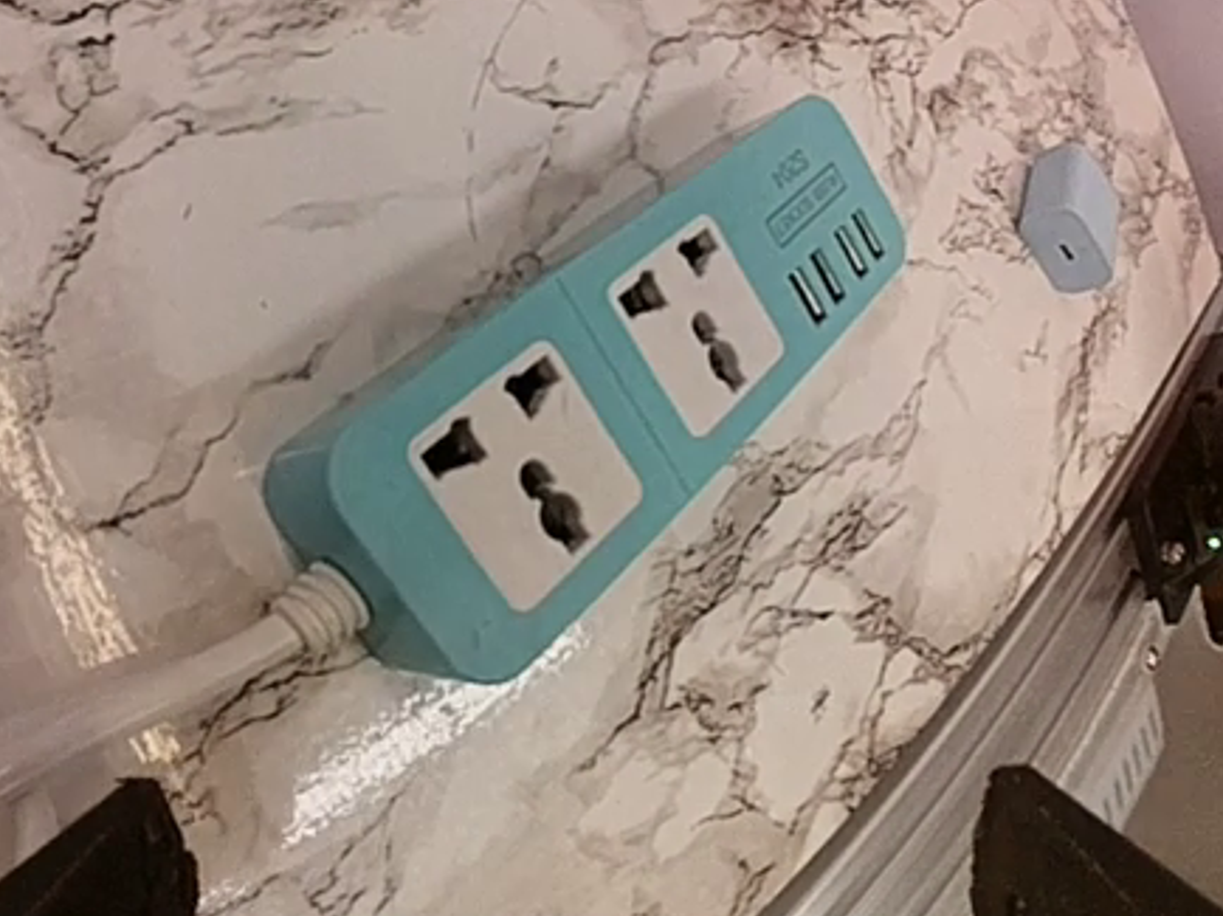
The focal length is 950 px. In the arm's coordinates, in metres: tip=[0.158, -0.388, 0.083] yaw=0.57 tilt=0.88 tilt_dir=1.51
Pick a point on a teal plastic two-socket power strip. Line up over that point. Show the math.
Teal plastic two-socket power strip: at (517, 460)
Spot straight below the gripper: (326, 737)
Gap right in the picture ~ 0.021 m
Gap up in the picture ~ 0.048 m
Picture right, in the arm's axes = (cos(yaw), sin(yaw)) = (cos(0.57), sin(0.57)) = (0.842, 0.540)
Picture up, in the arm's axes = (-sin(yaw), cos(yaw)) = (-0.540, 0.842)
Move = gap right * picture right + gap up * picture up = 0.021 * (0.842, 0.540) + 0.048 * (-0.540, 0.842) = (-0.008, 0.052) m
Target = tip + move = (0.158, -0.388) + (-0.008, 0.052) = (0.150, -0.336) m
Length of the move = sqrt((-0.008)**2 + 0.052**2) = 0.053 m
Lined up already (within 0.02 m)? 0.053 >= 0.02, so no
